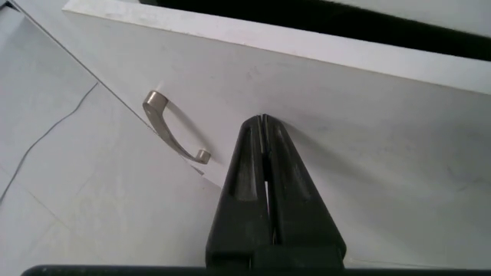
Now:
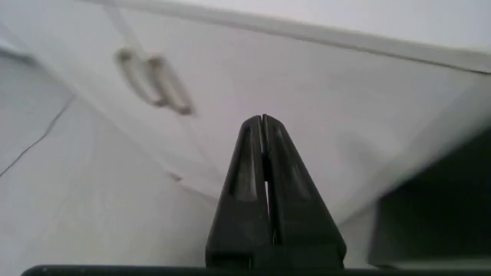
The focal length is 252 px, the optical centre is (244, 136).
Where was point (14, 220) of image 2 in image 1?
[59, 220]
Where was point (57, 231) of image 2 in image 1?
[95, 238]
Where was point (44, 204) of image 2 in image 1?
[86, 208]
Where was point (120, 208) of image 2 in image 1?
[155, 223]
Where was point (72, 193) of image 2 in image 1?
[112, 200]
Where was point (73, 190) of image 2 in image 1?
[113, 197]
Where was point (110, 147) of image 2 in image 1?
[152, 156]
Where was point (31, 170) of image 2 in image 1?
[78, 172]
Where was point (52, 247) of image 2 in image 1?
[89, 253]
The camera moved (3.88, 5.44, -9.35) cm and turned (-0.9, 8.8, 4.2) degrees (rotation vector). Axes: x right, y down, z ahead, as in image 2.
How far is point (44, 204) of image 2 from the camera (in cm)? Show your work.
Same point in image 1: (86, 208)
Lens distortion: small
Corrected for the turn = (86, 208) rotated by (0.9, -8.8, -4.2) degrees = (33, 226)
Disparity in y = 226 − 204 = 22 px
Pixels from centre = 226 − 136 = 90 px
Depth = (focal length × move down − pixels from centre × move ahead) ÷ disparity = (252 × 5.44 − 90 × (-9.35)) ÷ 22 = (1370.88 − (-841.5)) ÷ 22 = 2212.38 ÷ 22 = 100.6 cm
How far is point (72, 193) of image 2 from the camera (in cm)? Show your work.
Same point in image 1: (112, 200)
Lens distortion: small
Corrected for the turn = (112, 200) rotated by (0.9, -8.8, -4.2) degrees = (64, 214)
Disparity in y = 214 − 193 = 21 px
Pixels from centre = 214 − 136 = 78 px
Depth = (focal length × move down − pixels from centre × move ahead) ÷ disparity = (252 × 5.44 − 78 × (-9.35)) ÷ 21 = (1370.88 − (-729.3)) ÷ 21 = 2100.18 ÷ 21 = 100.0 cm
